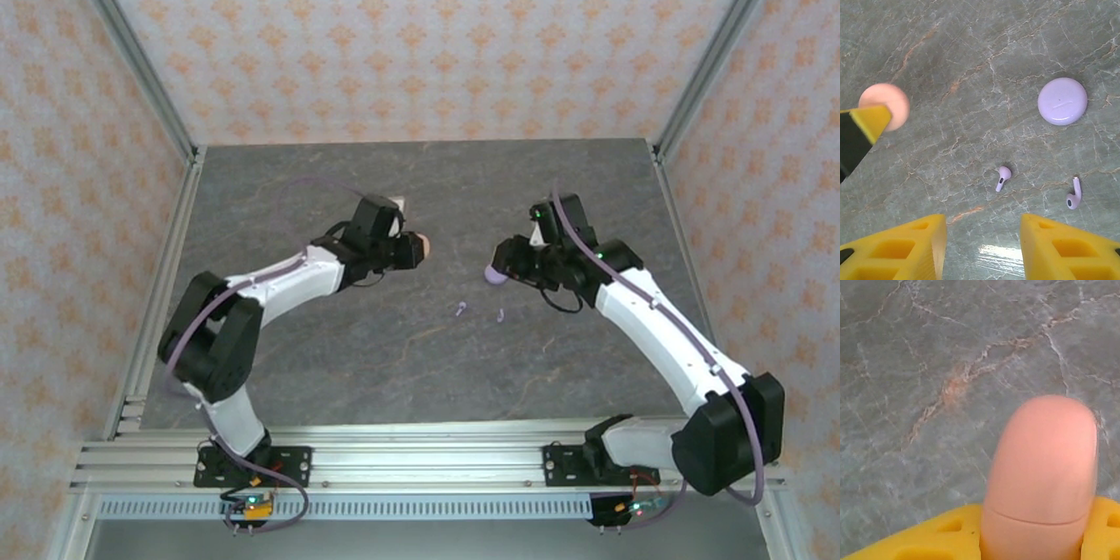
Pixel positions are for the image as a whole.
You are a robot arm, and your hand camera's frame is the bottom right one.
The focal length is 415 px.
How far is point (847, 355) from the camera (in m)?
0.179
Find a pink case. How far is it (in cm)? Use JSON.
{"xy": [1040, 488], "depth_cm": 7.3}
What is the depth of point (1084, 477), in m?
0.078
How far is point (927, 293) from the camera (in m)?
0.201
